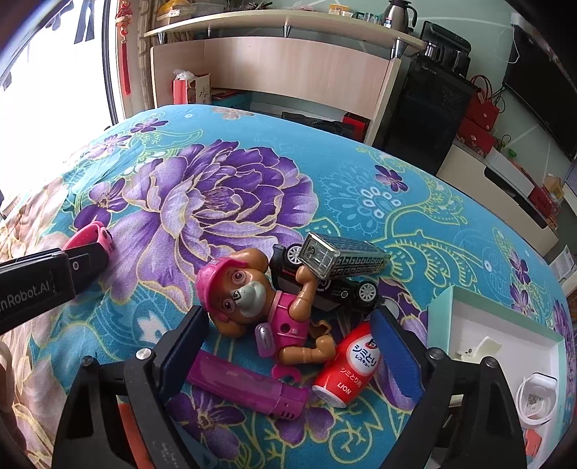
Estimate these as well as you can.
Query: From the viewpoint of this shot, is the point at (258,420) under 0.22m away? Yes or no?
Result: yes
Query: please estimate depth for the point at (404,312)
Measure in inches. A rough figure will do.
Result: 5in
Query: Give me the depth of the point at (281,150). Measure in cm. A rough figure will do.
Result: 24cm
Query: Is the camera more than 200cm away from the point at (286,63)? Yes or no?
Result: no
